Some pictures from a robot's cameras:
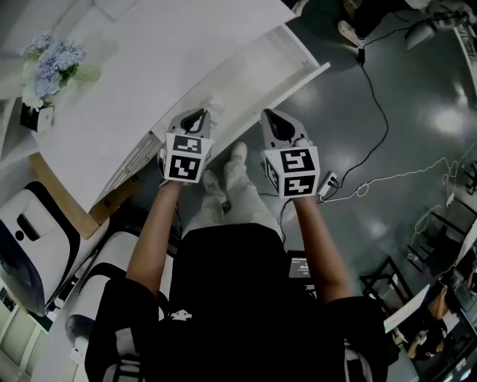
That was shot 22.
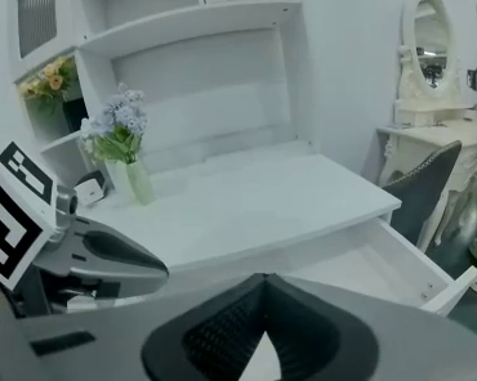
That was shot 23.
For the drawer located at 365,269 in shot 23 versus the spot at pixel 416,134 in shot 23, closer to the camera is the drawer located at 365,269 in shot 23.
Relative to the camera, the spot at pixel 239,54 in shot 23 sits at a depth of 68.4 centimeters.
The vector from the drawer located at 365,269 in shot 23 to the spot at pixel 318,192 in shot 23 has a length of 20.6 centimeters.
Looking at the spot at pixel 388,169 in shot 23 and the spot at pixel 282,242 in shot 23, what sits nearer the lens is the spot at pixel 282,242 in shot 23.
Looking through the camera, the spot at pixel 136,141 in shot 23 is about 45.7 centimeters away.
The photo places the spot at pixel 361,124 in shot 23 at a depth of 85.8 centimeters.
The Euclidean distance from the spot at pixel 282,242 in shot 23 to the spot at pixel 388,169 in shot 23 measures 97.7 centimeters.
